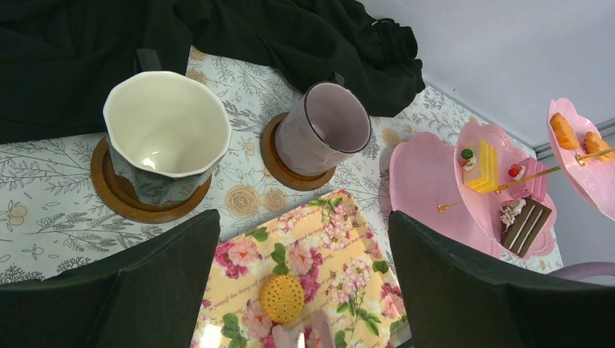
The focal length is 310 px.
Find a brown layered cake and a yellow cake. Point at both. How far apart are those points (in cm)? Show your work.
Brown layered cake: pixel (526, 214), depth ≈ 38.4 cm
Yellow cake: pixel (481, 177), depth ≈ 39.1 cm
Offset across the image ≈ 7.0 cm
Depth offset = 39.1 - 38.4 = 0.7 cm
Distance = √(offset across the image² + depth offset²) = √(7.0² + 0.7²) = 7.0 cm
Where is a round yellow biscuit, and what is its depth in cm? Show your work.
Position in the image: (283, 297)
Edge pixels: (272, 277), (293, 320)
Span in pixels = √((293 - 272)² + (320 - 277)²) = 48 px
True span ≈ 4.9 cm
Distance from the camera = focal length · true span / span in pixels = 310 · 4.9 / 48 = 31.6 cm
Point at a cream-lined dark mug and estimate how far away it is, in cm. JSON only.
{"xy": [167, 122], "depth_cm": 27.8}
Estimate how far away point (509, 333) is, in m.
0.062
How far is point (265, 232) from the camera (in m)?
0.348
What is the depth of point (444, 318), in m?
0.089
